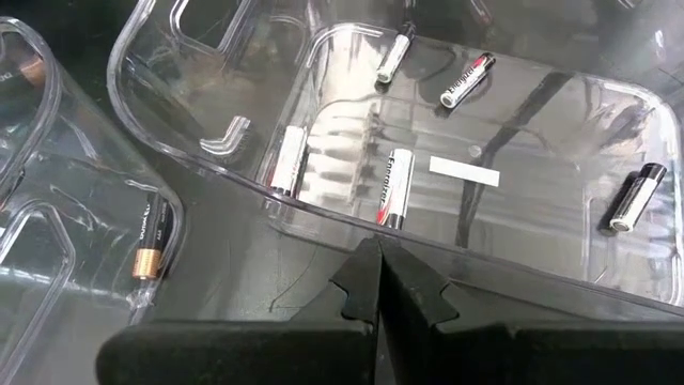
From this vantage point, how far off is the spot at pixel (x=111, y=167)? Give it in mm.
205
Where along the depth axis is the spot at pixel (x=602, y=285), counting from the camera? Give it in mm.
189
How far is the spot at pixel (x=106, y=268) from me, looking through this camera? Give it in mm.
183
Could you estimate how far the spot at pixel (x=99, y=120) is from the camera? Give it in mm.
216
I want to know how far the spot at pixel (x=237, y=303) is from the camera. Give it in mm.
181
Looking at this photo, what's the depth of the spot at pixel (x=487, y=239)? Give it in mm.
199
What distance separates the spot at pixel (x=328, y=126) from the camera? Give it in mm.
219
